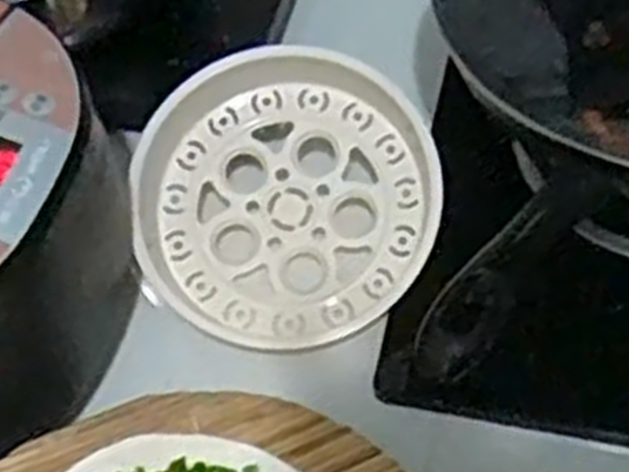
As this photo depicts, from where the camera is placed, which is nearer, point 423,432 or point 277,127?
point 423,432

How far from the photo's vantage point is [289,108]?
0.80 meters

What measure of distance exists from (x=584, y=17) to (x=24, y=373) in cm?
47.3

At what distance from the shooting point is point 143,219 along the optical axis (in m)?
0.78

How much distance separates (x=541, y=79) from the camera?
79.2 cm

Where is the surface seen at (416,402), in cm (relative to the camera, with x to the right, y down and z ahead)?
(6.7, 10.9, 72.4)

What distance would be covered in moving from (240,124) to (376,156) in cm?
10.3

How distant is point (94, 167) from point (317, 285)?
0.658 feet

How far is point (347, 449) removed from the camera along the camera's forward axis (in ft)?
1.94

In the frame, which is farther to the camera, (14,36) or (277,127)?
(277,127)

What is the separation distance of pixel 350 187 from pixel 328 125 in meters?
0.05

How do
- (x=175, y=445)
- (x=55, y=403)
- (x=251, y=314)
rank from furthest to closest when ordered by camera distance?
(x=251, y=314) > (x=55, y=403) > (x=175, y=445)

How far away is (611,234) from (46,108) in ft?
1.31

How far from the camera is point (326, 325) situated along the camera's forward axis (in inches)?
29.58

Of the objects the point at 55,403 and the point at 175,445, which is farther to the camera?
the point at 55,403

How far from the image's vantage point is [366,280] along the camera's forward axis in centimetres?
76.0

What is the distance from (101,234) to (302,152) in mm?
198

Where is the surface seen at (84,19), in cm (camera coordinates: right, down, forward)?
(-18.4, -17.3, 86.3)

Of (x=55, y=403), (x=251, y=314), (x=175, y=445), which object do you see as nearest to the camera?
(x=175, y=445)

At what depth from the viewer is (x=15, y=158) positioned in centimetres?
57.9

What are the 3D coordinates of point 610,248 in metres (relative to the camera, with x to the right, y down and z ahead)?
(0.206, 0.008, 0.771)

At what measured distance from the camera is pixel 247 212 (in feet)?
2.58

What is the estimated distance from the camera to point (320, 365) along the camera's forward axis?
746 mm
